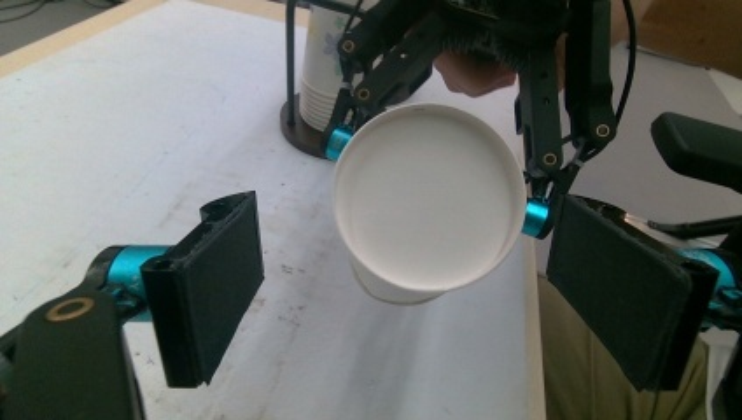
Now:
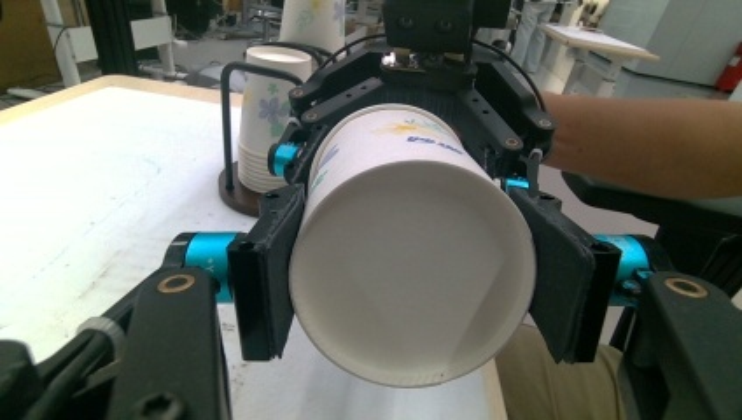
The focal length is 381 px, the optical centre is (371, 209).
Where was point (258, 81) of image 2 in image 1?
[324, 13]
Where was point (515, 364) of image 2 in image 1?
[559, 326]
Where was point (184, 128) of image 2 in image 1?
[248, 51]
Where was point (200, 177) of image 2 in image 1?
[263, 109]
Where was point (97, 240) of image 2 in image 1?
[170, 171]
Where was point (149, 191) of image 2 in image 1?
[215, 121]
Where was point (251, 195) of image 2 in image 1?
[311, 133]
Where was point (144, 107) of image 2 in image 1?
[209, 24]
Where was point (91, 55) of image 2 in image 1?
out of view
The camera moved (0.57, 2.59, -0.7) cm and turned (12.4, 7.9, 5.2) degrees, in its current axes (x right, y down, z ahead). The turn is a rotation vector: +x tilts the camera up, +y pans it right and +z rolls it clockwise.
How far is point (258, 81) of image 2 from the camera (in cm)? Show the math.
Same point in image 1: (324, 13)
Lens distortion: small
Corrected for the turn = (324, 13) rotated by (-12.4, -7.9, -5.2) degrees = (262, 111)
Disparity in y = 111 - 81 = 30 px
Pixels from centre = 111 - 209 = -98 px
Depth = (focal length * move down - pixels from centre * move ahead) / disparity = (381 * 2.59 - (-98) * (-0.7)) / 30 = (986.79 - 68.6) / 30 = 918.19 / 30 = 30.6 cm
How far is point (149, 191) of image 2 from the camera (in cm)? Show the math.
Same point in image 1: (215, 121)
Lens distortion: small
Corrected for the turn = (215, 121) rotated by (-12.4, -7.9, -5.2) degrees = (150, 219)
Disparity in y = 219 - 191 = 28 px
Pixels from centre = 219 - 209 = 10 px
Depth = (focal length * move down - pixels from centre * move ahead) / disparity = (381 * 2.59 - 10 * (-0.7)) / 28 = (986.79 - (-7)) / 28 = 993.79 / 28 = 35.5 cm
